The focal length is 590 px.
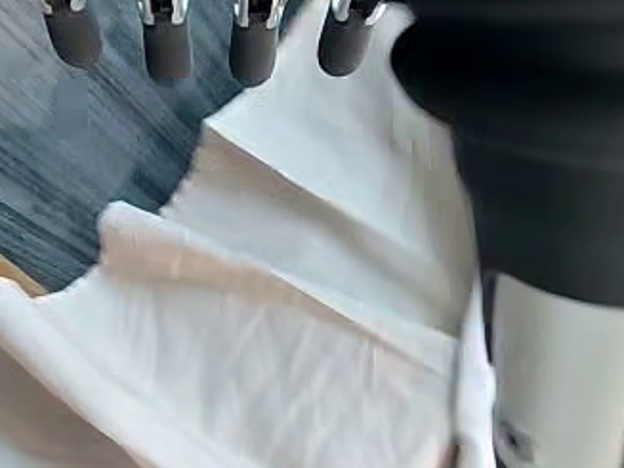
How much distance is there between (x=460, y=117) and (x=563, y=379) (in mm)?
44

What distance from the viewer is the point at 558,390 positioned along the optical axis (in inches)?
3.66

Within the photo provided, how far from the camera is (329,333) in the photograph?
456 mm

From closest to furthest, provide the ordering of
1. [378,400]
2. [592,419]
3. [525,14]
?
[525,14], [592,419], [378,400]

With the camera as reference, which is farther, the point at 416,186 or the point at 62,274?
the point at 62,274

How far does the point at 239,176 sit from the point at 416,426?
0.258m

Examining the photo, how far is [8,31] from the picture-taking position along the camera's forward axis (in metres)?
0.661

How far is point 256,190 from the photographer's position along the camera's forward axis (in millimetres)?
529

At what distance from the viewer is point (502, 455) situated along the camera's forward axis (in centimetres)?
11.3

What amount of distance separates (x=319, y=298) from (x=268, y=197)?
113 mm

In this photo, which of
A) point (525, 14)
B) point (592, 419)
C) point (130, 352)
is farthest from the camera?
point (130, 352)

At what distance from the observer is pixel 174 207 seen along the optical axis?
553 millimetres

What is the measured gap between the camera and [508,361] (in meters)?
0.097

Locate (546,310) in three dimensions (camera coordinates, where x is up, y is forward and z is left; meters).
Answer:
(-0.010, 0.084, -0.031)

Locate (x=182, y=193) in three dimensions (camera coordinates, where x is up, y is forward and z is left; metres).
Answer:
(0.038, 0.559, 0.124)

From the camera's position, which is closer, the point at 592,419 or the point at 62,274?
the point at 592,419

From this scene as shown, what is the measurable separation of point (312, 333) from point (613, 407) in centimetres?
37.4

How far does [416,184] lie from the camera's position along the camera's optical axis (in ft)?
1.664

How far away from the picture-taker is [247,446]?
42.9 centimetres

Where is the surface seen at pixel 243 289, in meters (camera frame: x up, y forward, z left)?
(-0.045, 0.488, 0.057)

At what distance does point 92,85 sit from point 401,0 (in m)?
0.784

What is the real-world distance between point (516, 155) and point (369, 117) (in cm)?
47.9
